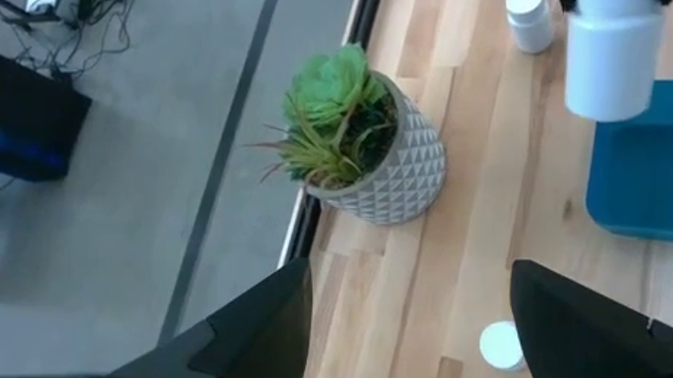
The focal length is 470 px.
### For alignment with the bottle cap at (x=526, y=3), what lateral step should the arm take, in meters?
Looks like 0.141 meters right.

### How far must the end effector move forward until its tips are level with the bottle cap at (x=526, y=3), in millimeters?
Around 397 millimeters to go.

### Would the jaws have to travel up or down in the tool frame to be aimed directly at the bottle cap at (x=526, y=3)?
It's up.

